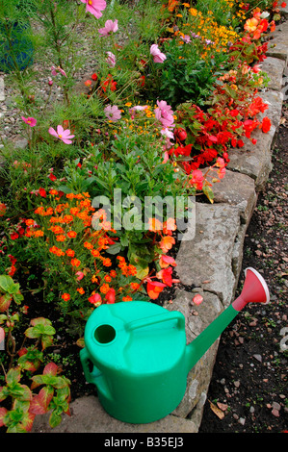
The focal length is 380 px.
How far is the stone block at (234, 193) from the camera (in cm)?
231.4
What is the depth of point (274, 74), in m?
3.461
